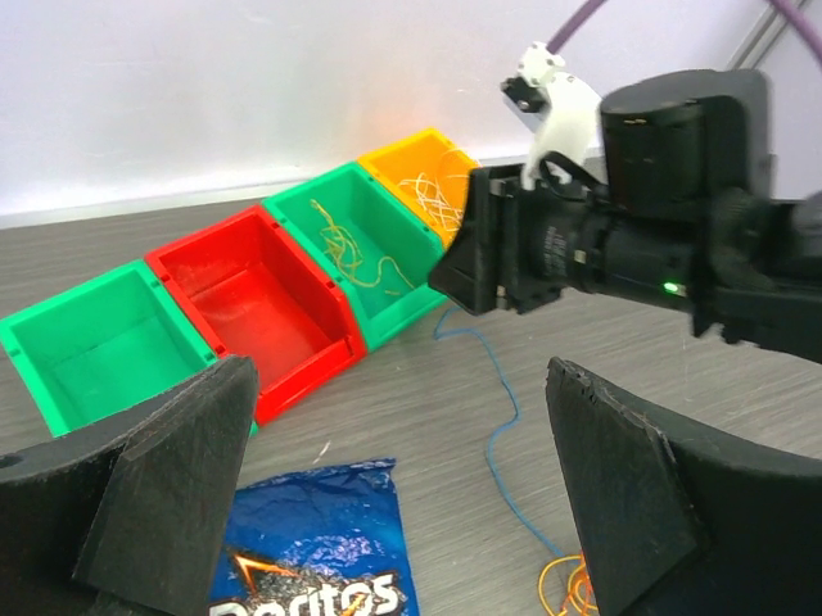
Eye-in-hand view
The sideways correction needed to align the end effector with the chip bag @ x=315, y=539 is 70mm to the left.
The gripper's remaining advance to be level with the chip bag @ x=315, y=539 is 29mm.
